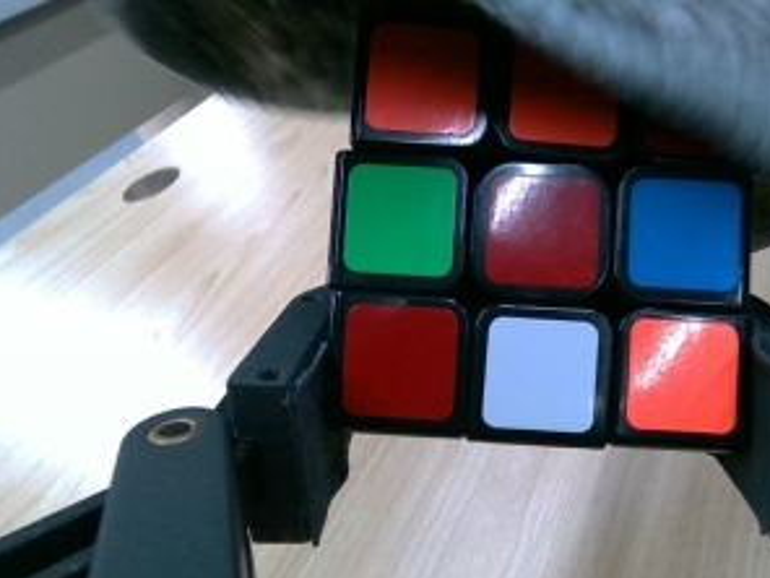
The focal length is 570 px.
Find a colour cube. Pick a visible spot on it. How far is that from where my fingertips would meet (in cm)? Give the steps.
Where the fingertips would meet: at (513, 344), depth ≈ 11.2 cm
Colour cube: at (542, 246), depth ≈ 8.4 cm
Ahead = object depth - fingertip depth = 8.4 - 11.2 = -2.8 cm
Right of the fingertips ≈ 0.2 cm
Down from the fingertips ≈ -1.6 cm
Total distance = sqrt(ahead^2 + right^2 + down^2) = sqrt((-2.8)^2 + 0.2^2 + (-1.6)^2) = 3.2 cm
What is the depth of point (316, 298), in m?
0.099
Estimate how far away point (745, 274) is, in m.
0.085
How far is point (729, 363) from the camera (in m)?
0.084
